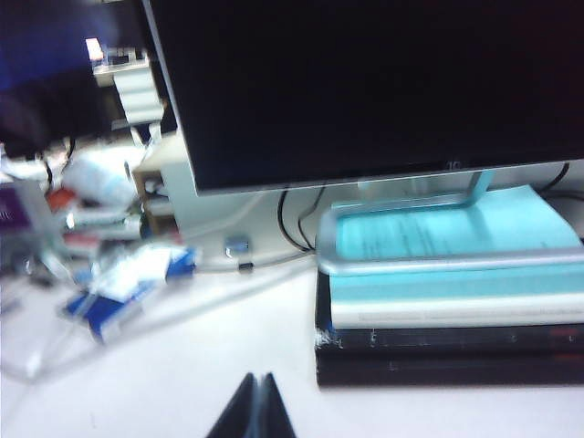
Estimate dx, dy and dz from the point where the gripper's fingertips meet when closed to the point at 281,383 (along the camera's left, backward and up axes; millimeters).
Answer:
(7, -334, -134)

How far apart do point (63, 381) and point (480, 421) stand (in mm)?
436

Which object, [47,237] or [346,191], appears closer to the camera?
[346,191]

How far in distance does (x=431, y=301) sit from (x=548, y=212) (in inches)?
7.48

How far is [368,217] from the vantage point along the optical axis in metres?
0.521

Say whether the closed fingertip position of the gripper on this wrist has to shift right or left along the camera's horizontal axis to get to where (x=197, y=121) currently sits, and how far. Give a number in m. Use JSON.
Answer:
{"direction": "left", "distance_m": 0.087}

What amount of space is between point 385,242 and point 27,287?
1.844ft

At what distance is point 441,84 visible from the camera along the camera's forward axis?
373mm

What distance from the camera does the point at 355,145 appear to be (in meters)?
0.405

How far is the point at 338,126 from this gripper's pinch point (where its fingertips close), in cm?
32.9

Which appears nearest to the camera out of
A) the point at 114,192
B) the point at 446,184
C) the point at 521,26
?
the point at 521,26

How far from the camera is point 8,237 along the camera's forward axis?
0.678 m

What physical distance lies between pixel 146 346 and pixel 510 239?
43.1cm

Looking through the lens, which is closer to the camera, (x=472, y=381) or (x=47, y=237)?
(x=472, y=381)

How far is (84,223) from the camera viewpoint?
0.709 metres

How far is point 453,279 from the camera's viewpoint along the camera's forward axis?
0.399 m

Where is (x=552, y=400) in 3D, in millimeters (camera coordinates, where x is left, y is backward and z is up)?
(-231, -376, -165)

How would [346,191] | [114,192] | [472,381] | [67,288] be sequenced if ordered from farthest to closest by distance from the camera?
[114,192] → [67,288] → [346,191] → [472,381]

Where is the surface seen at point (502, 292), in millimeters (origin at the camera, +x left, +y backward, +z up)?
(-196, -399, -72)

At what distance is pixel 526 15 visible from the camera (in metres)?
0.343

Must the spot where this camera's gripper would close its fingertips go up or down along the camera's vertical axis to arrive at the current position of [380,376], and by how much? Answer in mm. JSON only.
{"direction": "down", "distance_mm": 116}

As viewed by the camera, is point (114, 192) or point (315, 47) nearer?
point (315, 47)

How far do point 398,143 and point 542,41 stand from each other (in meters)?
0.143

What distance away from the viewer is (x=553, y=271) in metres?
0.390

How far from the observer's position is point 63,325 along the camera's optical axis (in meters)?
0.560

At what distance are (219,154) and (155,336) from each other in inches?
9.98

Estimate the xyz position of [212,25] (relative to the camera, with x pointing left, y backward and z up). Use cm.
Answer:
(7.3, -35.7, 16.5)
